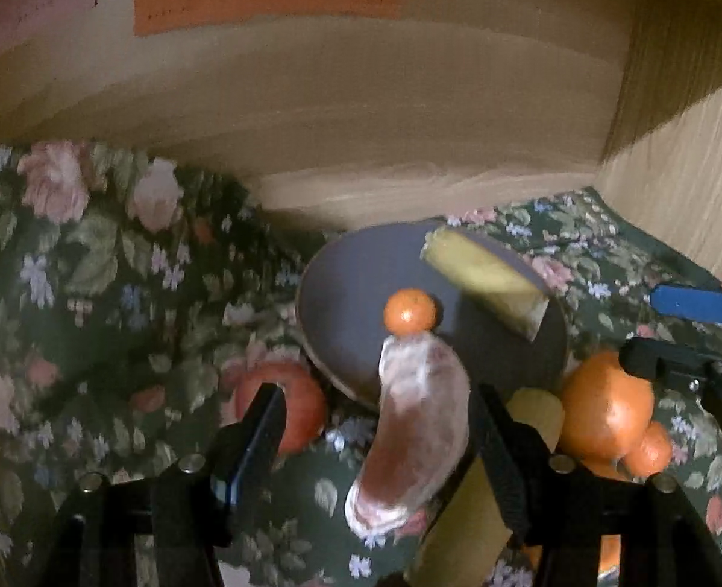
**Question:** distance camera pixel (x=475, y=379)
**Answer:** 21.9 cm

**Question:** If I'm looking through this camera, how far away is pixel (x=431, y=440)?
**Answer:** 15.7 cm

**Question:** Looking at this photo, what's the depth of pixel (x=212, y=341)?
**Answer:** 23.3 cm

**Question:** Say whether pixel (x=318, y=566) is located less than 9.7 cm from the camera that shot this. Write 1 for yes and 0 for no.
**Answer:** 0

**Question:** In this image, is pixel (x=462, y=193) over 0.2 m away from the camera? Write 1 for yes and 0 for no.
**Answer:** 1

